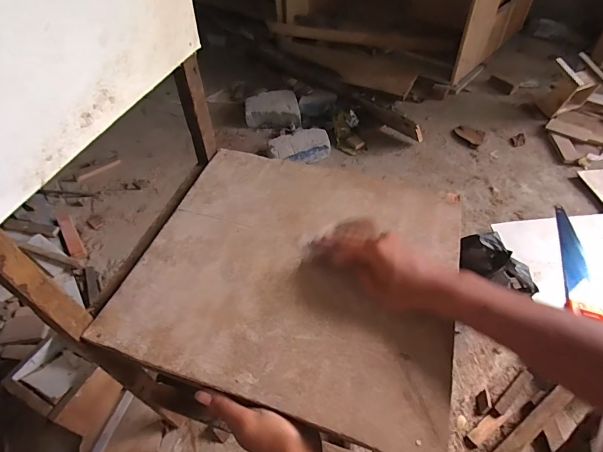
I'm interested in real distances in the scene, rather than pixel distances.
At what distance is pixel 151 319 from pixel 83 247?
2.478 ft

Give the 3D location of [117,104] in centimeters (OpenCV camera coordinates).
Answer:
(-18.1, -12.0, 35.9)

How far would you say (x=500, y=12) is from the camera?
58.03 inches

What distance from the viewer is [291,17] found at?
1852 mm

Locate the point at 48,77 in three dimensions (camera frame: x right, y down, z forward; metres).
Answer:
(-0.199, -0.117, 0.287)

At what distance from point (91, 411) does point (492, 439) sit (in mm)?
770

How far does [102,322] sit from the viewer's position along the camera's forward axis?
402mm

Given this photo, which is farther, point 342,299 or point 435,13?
point 435,13

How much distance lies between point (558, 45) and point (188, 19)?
5.833 ft

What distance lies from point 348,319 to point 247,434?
0.149 m

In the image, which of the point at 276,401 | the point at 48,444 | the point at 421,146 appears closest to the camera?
the point at 276,401

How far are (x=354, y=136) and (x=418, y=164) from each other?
9.65 inches

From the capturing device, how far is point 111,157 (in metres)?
1.293

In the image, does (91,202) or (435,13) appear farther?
(435,13)

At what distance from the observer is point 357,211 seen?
491mm

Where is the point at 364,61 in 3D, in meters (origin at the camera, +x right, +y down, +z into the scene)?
(0.279, -0.728, 1.617)

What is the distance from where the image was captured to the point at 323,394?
13.73 inches

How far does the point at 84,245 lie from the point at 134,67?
0.812 m

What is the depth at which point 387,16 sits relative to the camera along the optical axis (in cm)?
208.5

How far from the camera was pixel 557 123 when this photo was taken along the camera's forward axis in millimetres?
1273

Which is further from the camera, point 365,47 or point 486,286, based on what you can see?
point 365,47

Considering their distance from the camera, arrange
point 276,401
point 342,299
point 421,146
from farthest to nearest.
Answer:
point 421,146 → point 342,299 → point 276,401

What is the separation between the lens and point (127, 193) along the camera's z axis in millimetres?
1166
